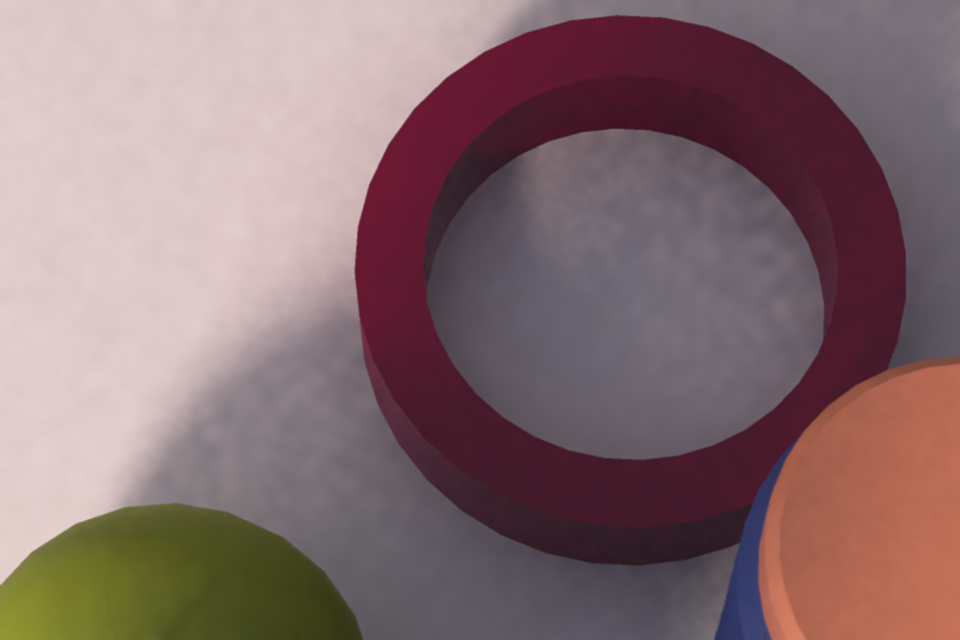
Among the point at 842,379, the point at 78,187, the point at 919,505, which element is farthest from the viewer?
the point at 78,187

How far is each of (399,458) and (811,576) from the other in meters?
0.143

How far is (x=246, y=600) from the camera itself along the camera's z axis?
49.3 centimetres

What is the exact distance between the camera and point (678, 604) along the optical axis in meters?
0.557

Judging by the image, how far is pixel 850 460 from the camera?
0.445 metres

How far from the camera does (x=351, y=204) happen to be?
58.5 cm

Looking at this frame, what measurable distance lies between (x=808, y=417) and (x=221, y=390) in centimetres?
11.1

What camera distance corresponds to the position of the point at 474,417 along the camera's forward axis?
544mm

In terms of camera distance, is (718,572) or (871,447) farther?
(718,572)

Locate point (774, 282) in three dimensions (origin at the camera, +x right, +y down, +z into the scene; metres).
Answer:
(0.056, -0.007, 0.579)

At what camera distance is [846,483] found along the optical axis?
44.4 centimetres

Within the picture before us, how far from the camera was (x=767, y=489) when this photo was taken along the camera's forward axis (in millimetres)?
463

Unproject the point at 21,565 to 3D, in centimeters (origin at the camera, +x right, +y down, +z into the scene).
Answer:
(-7.7, 4.1, 51.0)

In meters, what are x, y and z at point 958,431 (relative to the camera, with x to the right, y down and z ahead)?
(0.071, 0.016, 0.447)

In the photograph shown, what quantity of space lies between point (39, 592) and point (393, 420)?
0.290 feet

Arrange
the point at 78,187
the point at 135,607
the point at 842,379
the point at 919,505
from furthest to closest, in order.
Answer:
the point at 78,187 → the point at 842,379 → the point at 135,607 → the point at 919,505

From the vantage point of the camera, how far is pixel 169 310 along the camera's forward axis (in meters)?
0.578

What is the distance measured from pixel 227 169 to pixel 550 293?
68 millimetres

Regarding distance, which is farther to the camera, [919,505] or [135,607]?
[135,607]

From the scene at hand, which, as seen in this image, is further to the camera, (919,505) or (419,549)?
(419,549)

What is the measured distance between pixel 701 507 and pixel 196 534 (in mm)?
94

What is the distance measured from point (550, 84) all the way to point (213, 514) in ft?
0.367

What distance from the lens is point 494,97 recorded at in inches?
22.32
